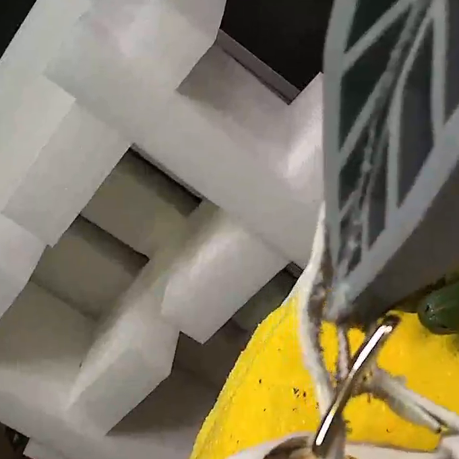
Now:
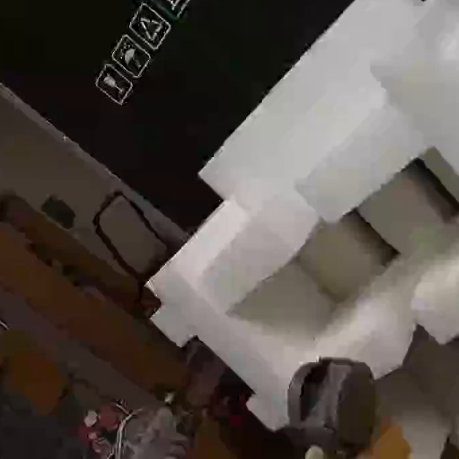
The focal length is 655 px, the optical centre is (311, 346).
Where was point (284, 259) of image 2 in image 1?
[15, 291]
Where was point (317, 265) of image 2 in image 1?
[67, 288]
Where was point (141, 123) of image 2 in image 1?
out of view
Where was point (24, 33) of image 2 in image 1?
out of view
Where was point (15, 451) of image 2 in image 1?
out of view
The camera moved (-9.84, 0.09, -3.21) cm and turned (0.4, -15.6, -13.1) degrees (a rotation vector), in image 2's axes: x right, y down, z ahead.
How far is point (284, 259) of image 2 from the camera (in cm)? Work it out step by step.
In image 1: (15, 291)
Lens distortion: too large to triangulate
Depth by eye ~ 108.5 cm
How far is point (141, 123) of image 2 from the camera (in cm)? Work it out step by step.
In image 1: out of view, so can't triangulate
Depth by eye ~ 139.5 cm
